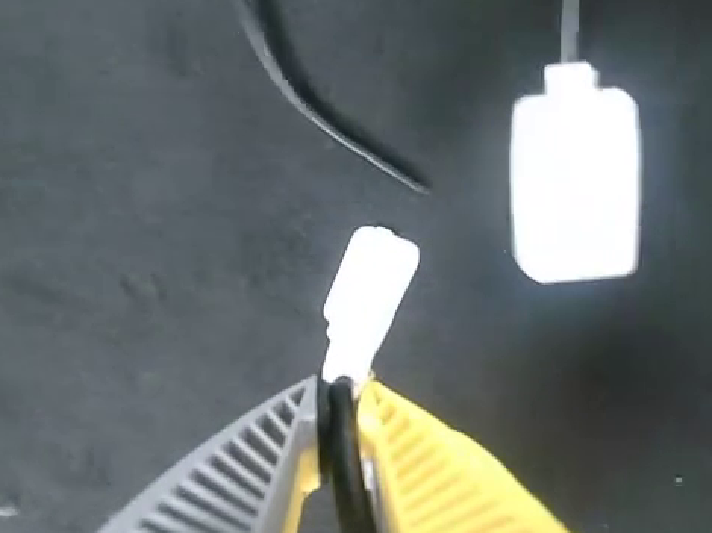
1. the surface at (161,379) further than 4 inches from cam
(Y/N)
Y
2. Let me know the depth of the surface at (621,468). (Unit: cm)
That's 23.6 centimetres.
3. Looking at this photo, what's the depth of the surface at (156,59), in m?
That's 0.192 metres.
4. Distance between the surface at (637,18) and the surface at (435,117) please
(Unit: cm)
Straight line: 5.8 centimetres.
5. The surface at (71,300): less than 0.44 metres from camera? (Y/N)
Y
